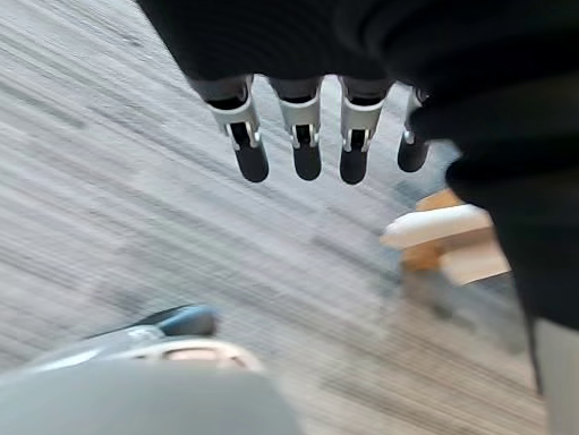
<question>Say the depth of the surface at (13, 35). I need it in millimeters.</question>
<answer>531 millimeters</answer>
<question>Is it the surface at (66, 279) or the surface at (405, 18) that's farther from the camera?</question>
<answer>the surface at (66, 279)</answer>
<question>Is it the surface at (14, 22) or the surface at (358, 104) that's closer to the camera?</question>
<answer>the surface at (358, 104)</answer>
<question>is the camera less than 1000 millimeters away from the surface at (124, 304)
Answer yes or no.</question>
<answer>yes</answer>
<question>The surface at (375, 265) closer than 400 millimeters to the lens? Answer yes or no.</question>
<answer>no</answer>
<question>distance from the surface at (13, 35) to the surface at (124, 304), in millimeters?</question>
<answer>430 millimeters</answer>
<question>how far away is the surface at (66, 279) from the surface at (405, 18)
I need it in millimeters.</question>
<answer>563 millimeters</answer>
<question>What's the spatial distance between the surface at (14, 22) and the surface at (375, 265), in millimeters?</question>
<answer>687 millimeters</answer>
